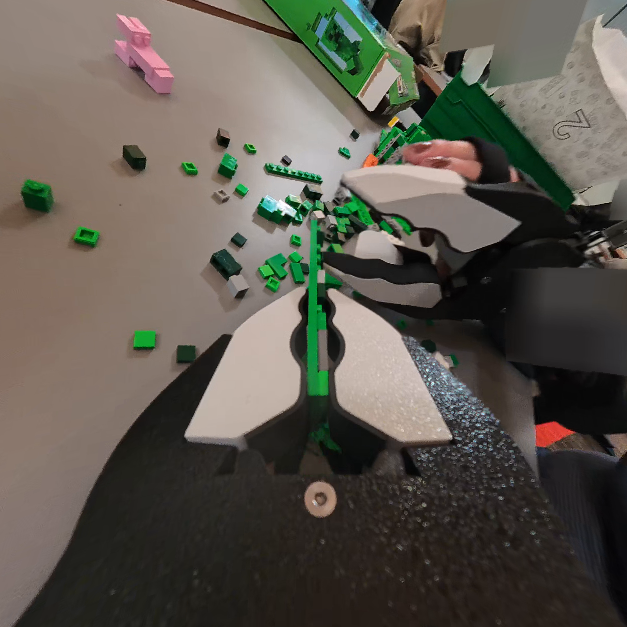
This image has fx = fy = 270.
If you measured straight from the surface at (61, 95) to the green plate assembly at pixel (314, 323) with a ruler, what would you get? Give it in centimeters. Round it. 21 centimeters
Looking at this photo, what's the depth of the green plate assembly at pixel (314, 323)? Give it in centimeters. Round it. 10 centimeters
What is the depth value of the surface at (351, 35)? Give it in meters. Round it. 0.42 meters
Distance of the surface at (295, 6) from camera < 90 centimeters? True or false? true
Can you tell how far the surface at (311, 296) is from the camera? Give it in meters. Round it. 0.11 meters
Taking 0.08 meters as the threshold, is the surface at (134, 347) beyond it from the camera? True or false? true
